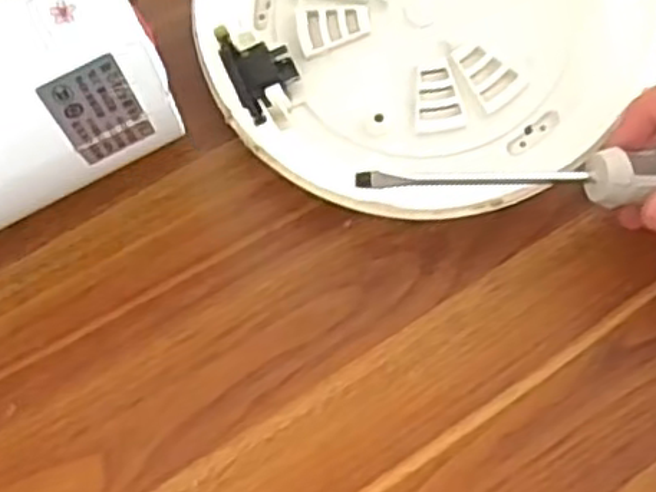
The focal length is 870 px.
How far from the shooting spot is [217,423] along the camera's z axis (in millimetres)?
369

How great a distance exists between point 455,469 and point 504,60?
18.3cm

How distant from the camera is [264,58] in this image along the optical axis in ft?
1.302

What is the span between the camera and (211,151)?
1.334 feet

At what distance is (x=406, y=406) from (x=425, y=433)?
0.014 m

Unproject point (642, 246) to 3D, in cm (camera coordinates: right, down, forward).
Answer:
(14.3, 0.0, 39.6)

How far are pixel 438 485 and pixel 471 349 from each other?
59mm

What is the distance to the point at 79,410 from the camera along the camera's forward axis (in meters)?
0.370

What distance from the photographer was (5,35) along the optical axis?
0.240 meters

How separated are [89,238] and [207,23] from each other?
11.2 cm

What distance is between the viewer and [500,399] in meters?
0.372

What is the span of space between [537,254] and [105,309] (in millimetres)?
194

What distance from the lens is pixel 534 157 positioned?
400mm

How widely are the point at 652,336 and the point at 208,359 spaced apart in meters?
0.194

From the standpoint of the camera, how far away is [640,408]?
37.4 cm

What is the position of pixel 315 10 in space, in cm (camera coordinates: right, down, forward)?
(-0.6, -11.3, 41.3)

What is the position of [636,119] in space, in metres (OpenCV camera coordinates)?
(0.124, -0.051, 0.350)

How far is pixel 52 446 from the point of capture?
366mm
